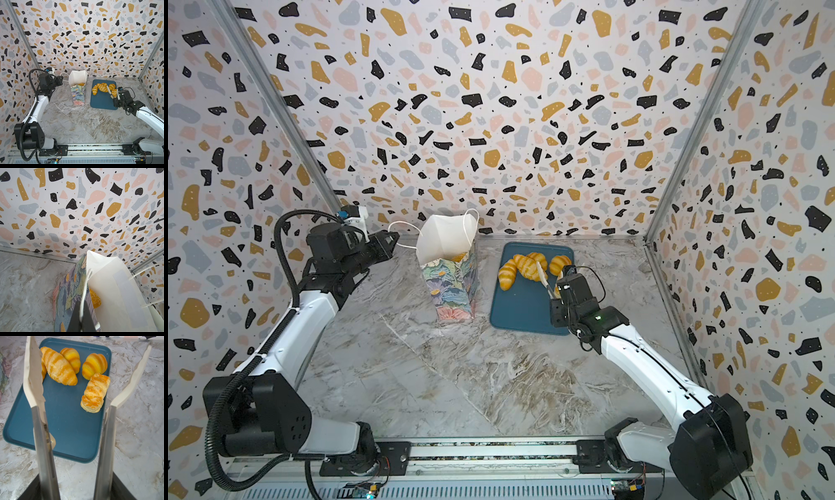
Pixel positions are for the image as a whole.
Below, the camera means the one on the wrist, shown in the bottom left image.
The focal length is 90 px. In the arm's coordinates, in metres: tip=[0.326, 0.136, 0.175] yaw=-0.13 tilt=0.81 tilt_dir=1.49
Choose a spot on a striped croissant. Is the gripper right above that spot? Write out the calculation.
Striped croissant: pixel (59, 366)
Going straight down, the gripper lands at: (78, 458)
Gap right in the image ~ -0.047 m
Gap up in the image ~ 0.222 m
Image right, in the arm's axes = (cos(yaw), sin(yaw)) = (cos(-0.13), sin(-0.13)) = (0.992, -0.130)
Image up, in the arm's axes = (-sin(yaw), cos(yaw)) = (0.130, 0.992)
Move = gap right * image right + gap up * image up = -0.047 * (0.992, -0.130) + 0.222 * (0.130, 0.992) = (-0.018, 0.226) m
Target = tip + move = (0.326, 0.136) + (-0.018, 0.226) = (0.308, 0.362) m
Length of the move = sqrt((-0.018)**2 + 0.226**2) = 0.227 m
Lined up (within 0.02 m)? 0.227 >= 0.02, so no
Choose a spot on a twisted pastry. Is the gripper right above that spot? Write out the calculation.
Twisted pastry: pixel (94, 393)
Going straight down, the gripper lands at: (78, 458)
Gap right in the image ~ 0.047 m
Gap up in the image ~ 0.152 m
Image right, in the arm's axes = (cos(yaw), sin(yaw)) = (cos(-0.13), sin(-0.13)) = (0.992, -0.130)
Image up, in the arm's axes = (-sin(yaw), cos(yaw)) = (0.130, 0.992)
Move = gap right * image right + gap up * image up = 0.047 * (0.992, -0.130) + 0.152 * (0.130, 0.992) = (0.066, 0.145) m
Target = tip + move = (0.326, 0.136) + (0.066, 0.145) = (0.392, 0.281) m
Length of the move = sqrt(0.066**2 + 0.145**2) = 0.159 m
Lined up (within 0.02 m)? 0.159 >= 0.02, so no
